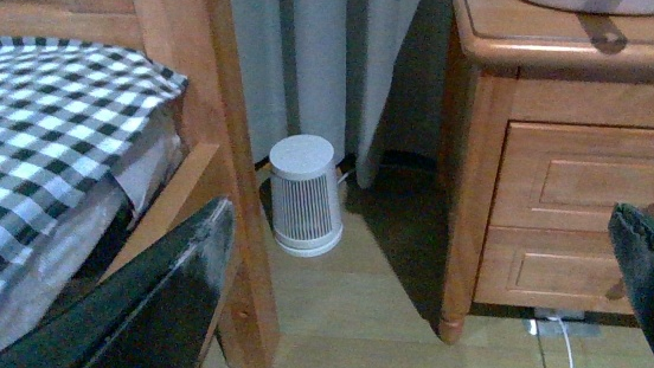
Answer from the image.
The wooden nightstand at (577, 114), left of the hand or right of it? Right
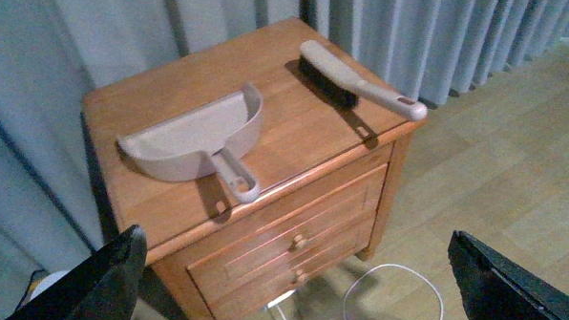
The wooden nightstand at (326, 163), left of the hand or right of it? Right
